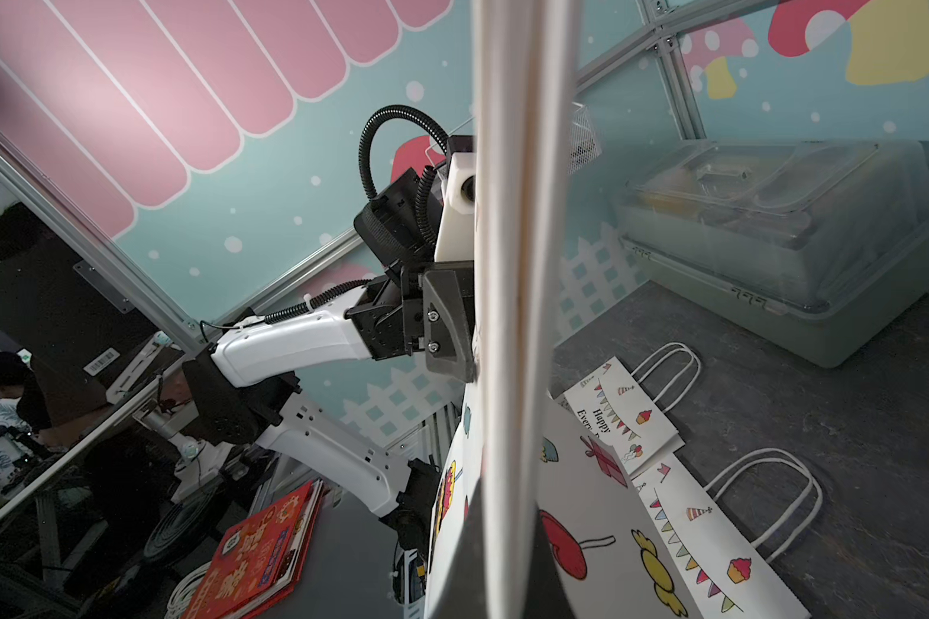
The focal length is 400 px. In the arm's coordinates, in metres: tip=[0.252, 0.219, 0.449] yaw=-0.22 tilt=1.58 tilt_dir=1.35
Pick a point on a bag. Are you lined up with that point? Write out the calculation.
Bag: pixel (753, 611)
Where the gripper would land, going straight down: below the image
Error right in the image ≈ 0.047 m
Error up in the image ≈ 0.151 m
Image right, in the arm's axes = (cos(yaw), sin(yaw)) = (cos(-0.22), sin(-0.22)) = (0.976, -0.218)
Image up, in the arm's axes = (-sin(yaw), cos(yaw)) = (0.218, 0.976)
Move = error right × image right + error up × image up = 0.047 × (0.976, -0.218) + 0.151 × (0.218, 0.976) = (0.079, 0.137) m
New position = tip + move = (0.252, 0.219) + (0.079, 0.137) = (0.331, 0.356) m
Distance to move = √(0.079² + 0.137²) = 0.158 m
Lined up (within 0.02 m)? 0.158 ≥ 0.02, so no
